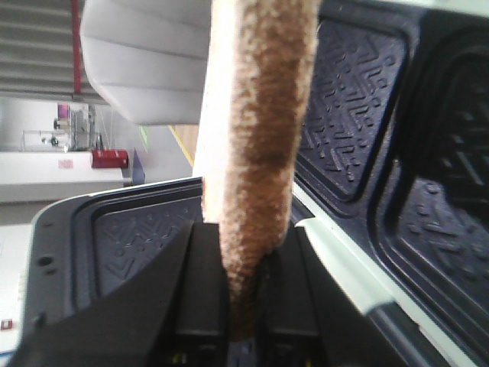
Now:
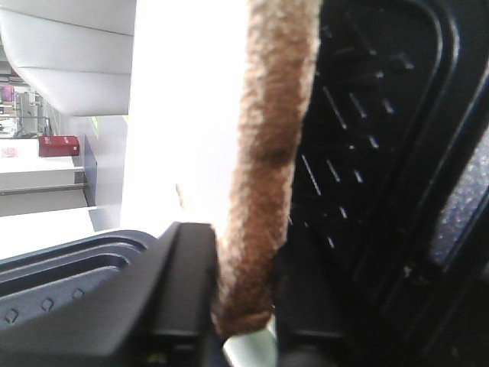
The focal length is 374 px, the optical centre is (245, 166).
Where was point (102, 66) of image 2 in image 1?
[165, 84]
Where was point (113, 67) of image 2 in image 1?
[174, 84]
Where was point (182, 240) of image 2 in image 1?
on the gripper
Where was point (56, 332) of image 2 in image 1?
on the gripper
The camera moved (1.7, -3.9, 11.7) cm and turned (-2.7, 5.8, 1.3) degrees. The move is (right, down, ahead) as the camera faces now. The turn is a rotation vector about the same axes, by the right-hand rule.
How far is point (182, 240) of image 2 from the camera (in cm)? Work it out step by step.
Same point in image 1: it moves with the camera, so can't triangulate
Depth by eye ≈ 10.3 cm
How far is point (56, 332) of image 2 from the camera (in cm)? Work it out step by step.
Same point in image 1: it moves with the camera, so can't triangulate
Depth by eye ≈ 6.3 cm
